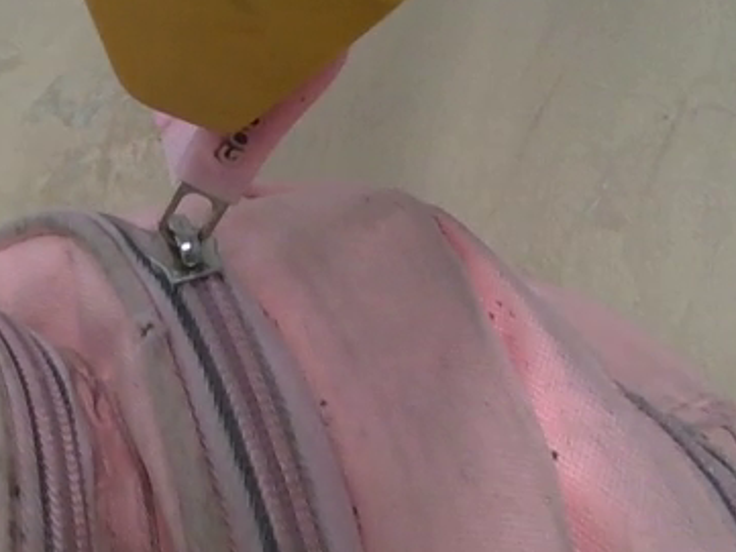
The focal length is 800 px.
Operator: Next: the zipper near (231,422) or the surface at (712,108), which is closer to the camera? Answer in JSON.
Robot: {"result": "zipper near (231,422)"}
Operator: Estimate how far from the lens the surface at (47,404) is. I need it in cm. Answer in JSON.
Robot: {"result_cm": 10.6}
Operator: What's the range from the camera to the surface at (616,174) in cm? Answer in JSON.
Robot: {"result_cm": 27.1}
Operator: Calculate the distance from the zipper near (231,422) to the surface at (47,404). I need it in cm. Answer in JSON.
Robot: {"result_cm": 2.8}
Operator: Under 17 centimetres from the camera, the surface at (370,108)? Answer in JSON.
Robot: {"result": false}
Operator: Compute the depth of the surface at (465,155) in camera coordinates. I need it in cm. Answer in JSON.
Robot: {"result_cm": 29.7}
Operator: Checking: how far is the surface at (539,243) from my camera right now in cm? Answer in JSON.
Robot: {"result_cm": 27.0}
